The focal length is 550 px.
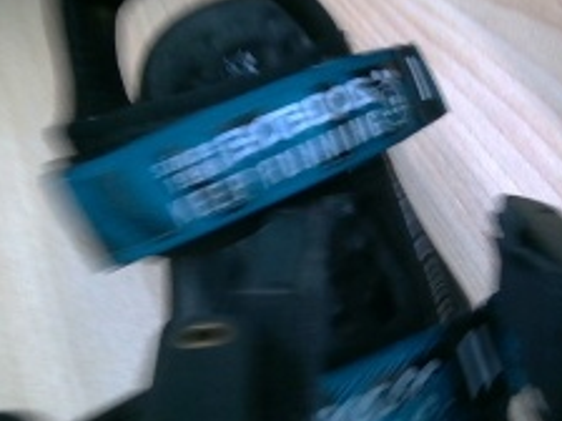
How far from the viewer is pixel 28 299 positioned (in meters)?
0.18

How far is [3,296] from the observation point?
17.9 centimetres

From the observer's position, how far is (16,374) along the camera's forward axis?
16.7cm

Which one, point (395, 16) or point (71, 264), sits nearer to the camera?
point (71, 264)

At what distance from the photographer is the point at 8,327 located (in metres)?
0.17

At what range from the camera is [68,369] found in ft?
0.54

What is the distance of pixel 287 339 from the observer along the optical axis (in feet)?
0.24

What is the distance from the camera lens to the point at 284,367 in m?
0.07

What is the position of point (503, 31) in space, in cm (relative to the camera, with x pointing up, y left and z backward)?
(6.7, -8.3, -19.3)

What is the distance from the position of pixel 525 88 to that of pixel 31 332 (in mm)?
176

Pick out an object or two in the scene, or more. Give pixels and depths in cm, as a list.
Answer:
- teal strap [249,151]: 10.1 cm

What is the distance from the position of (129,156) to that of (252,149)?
0.070 ft

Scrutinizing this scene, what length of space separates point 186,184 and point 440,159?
10.1cm

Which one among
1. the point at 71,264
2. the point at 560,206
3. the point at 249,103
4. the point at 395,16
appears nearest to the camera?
the point at 249,103

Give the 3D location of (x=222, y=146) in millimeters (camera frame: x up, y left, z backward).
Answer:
(12, 10, -101)

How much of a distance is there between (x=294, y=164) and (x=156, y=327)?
8.8 centimetres

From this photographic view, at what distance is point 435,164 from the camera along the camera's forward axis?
174 millimetres

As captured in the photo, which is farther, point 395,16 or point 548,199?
point 395,16
